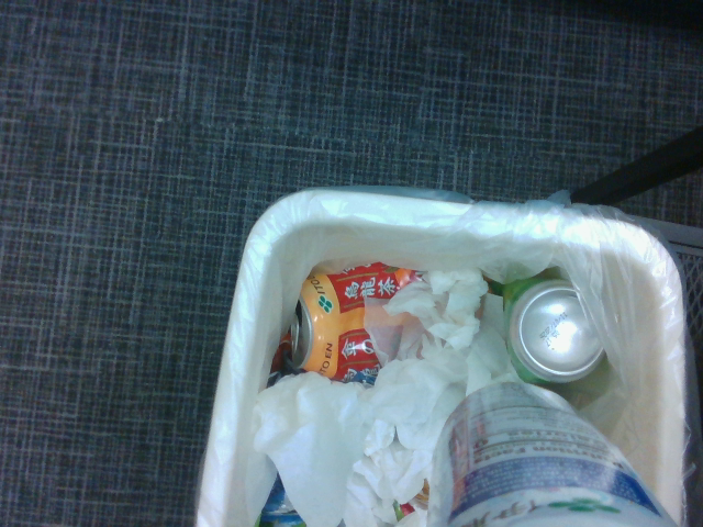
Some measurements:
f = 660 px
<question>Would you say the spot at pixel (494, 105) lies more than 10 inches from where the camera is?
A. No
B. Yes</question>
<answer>B</answer>
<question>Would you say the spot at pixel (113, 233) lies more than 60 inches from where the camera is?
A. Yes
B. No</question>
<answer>B</answer>
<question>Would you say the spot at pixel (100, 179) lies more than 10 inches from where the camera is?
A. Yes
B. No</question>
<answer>A</answer>
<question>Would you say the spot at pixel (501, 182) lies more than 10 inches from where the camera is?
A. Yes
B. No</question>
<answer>A</answer>
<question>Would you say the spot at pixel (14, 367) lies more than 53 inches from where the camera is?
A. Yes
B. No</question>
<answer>B</answer>
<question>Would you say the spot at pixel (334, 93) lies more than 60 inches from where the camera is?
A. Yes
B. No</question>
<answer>B</answer>
